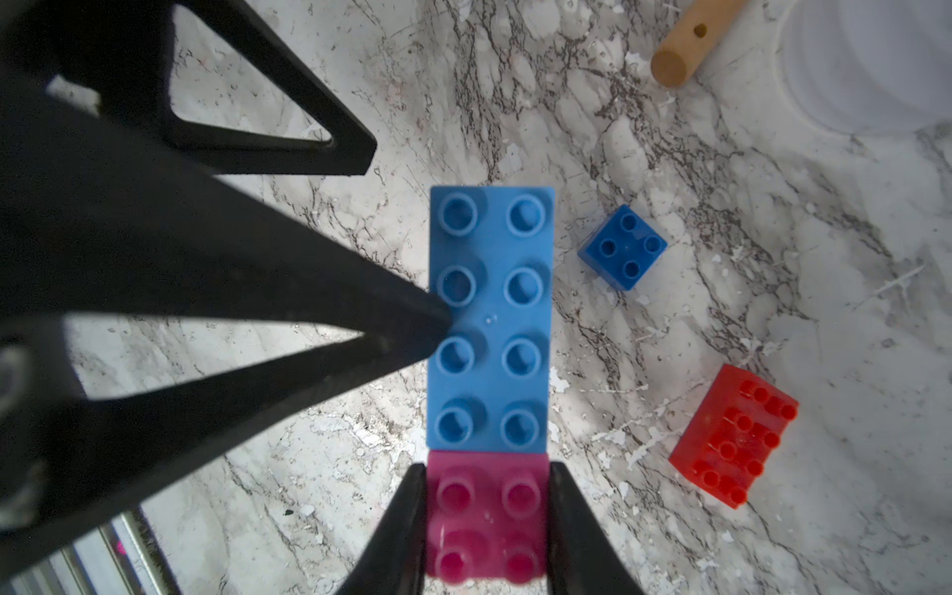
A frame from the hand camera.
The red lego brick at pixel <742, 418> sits 7 in from the camera.
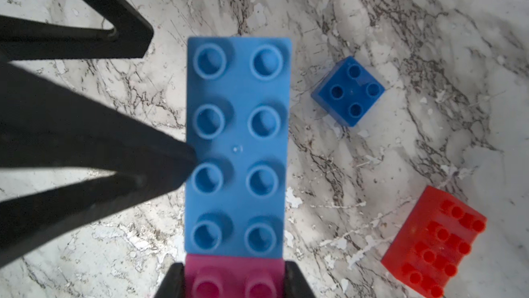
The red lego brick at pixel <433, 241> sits 7 in from the camera.
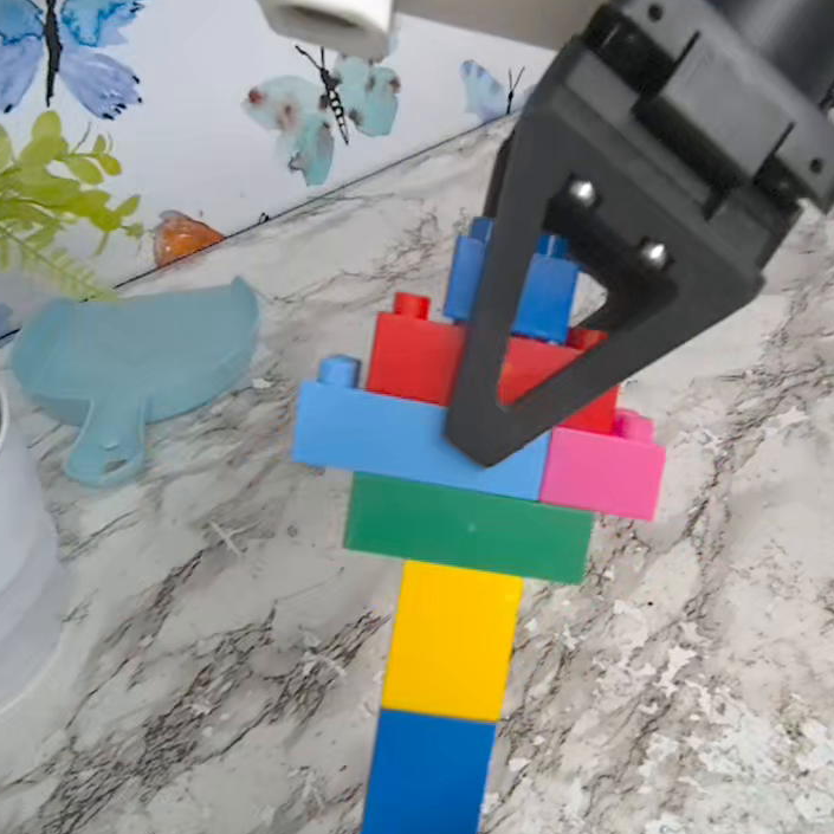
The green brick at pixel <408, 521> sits 8 in from the camera.
